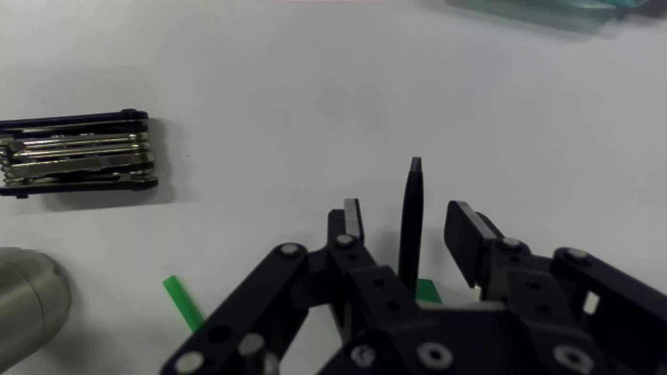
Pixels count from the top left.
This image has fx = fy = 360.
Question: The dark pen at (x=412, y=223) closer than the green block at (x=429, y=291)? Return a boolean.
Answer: true

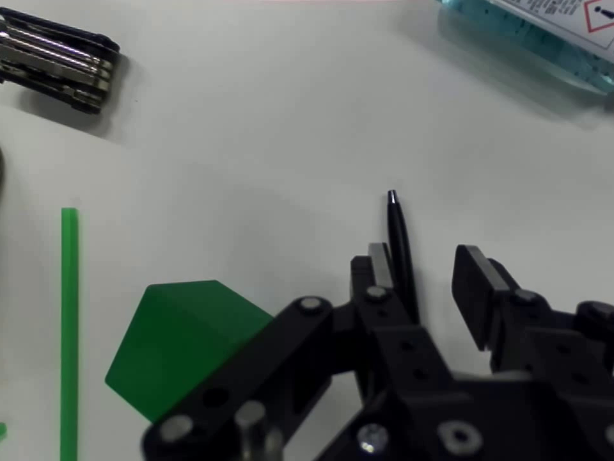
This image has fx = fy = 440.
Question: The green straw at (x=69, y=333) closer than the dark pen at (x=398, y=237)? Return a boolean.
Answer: false

